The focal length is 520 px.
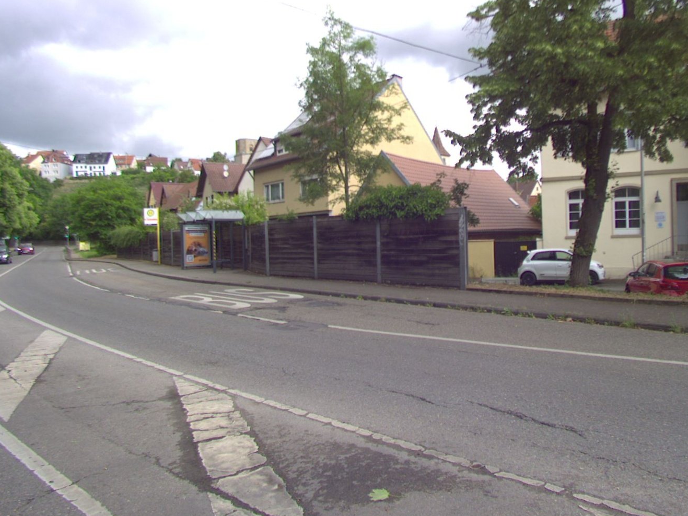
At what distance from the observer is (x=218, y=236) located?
88.2 ft

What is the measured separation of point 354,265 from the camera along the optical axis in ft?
53.0

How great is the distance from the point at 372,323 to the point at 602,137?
7.91 meters

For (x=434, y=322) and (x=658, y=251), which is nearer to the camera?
(x=434, y=322)

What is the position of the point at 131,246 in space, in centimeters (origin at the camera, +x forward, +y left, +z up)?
(4152, 1643, 90)

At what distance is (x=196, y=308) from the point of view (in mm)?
13168

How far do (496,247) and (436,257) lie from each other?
42.7 ft

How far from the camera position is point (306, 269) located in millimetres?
18036

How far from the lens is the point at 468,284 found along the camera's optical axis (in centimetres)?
1319

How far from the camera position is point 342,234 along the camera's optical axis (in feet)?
54.4

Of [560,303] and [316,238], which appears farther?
[316,238]

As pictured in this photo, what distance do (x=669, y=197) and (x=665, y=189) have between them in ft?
1.18

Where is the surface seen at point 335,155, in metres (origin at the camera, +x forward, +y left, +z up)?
(18.02, 0.28, 3.46)

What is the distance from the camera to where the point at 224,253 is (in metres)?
26.5

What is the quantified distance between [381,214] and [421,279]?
7.25ft

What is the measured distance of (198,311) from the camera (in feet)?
41.3

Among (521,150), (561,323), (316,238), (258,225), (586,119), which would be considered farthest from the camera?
(258,225)

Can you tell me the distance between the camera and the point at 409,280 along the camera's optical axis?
14.4 meters

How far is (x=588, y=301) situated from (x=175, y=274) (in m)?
19.0

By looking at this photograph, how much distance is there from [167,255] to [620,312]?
27.3 m

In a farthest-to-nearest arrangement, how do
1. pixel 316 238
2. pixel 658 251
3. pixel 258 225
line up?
pixel 658 251, pixel 258 225, pixel 316 238

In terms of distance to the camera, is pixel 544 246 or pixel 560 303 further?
pixel 544 246

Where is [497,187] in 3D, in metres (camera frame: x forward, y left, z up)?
(36.55, -10.96, 4.89)
